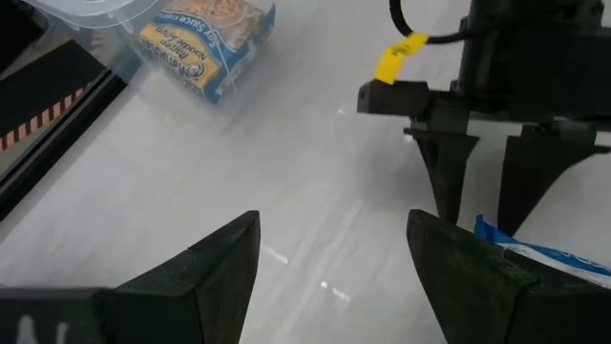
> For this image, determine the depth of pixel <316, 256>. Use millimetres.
Its depth is about 235 mm.
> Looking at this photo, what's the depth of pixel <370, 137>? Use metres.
It's roughly 0.270 m from the lens.
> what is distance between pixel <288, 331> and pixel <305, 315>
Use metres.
It comes to 0.015 m.
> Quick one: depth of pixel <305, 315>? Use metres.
The camera is 0.219 m from pixel <305, 315>.
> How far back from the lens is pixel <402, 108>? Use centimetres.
17.2 cm.
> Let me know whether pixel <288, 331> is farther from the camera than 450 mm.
nope
